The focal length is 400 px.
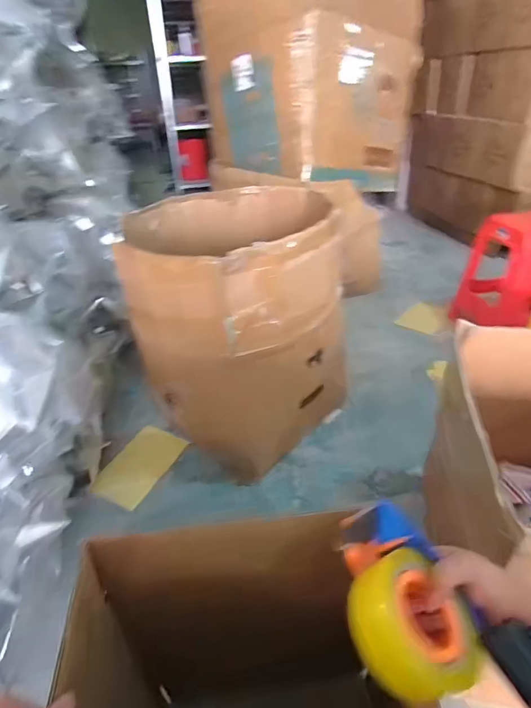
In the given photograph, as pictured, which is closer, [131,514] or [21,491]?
[21,491]

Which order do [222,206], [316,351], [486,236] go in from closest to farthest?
[316,351], [222,206], [486,236]

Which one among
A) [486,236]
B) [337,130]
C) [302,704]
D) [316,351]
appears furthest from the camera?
[486,236]

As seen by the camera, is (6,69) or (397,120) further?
(397,120)

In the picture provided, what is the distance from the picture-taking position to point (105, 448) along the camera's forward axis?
131.5 centimetres

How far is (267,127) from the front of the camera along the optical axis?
1561mm

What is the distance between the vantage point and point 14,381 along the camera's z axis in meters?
0.656

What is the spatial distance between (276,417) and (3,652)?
0.762 meters

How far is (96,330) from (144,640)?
1146 millimetres

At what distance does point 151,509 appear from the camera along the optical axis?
115.2 cm

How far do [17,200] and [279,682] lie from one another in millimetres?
1383

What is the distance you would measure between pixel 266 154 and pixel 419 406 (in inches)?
45.54

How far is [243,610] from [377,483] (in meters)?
0.564

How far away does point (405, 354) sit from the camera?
160.8 centimetres

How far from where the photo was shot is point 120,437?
135.4 cm

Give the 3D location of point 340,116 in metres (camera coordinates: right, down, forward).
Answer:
(0.294, -0.935, 1.579)

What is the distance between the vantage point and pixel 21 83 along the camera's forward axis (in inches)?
48.12

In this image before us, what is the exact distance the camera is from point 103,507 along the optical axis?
40.01 inches

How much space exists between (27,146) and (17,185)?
0.543 feet

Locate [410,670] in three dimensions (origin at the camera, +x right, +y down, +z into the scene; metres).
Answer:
(0.120, 0.262, 0.332)

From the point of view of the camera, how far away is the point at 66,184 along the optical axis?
1455 millimetres

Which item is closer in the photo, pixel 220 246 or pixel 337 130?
pixel 220 246

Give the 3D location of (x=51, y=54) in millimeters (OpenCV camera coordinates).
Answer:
(-1006, -1403, 1884)
